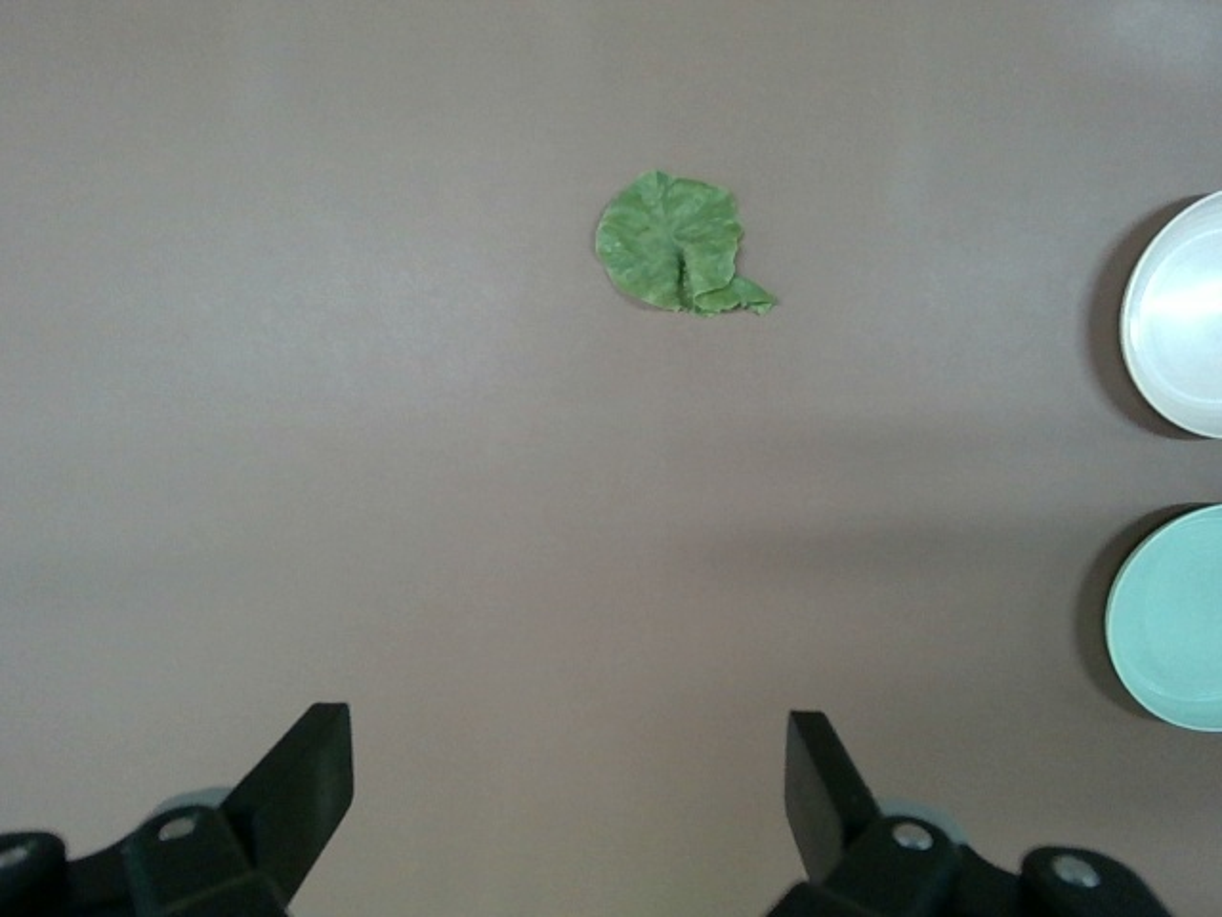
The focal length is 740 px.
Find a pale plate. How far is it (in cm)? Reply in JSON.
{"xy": [1165, 602], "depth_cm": 62.3}
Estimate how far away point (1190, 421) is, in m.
0.594
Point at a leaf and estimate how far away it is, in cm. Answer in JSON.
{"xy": [669, 234], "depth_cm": 59.1}
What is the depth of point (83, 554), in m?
0.631
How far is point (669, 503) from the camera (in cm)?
62.3
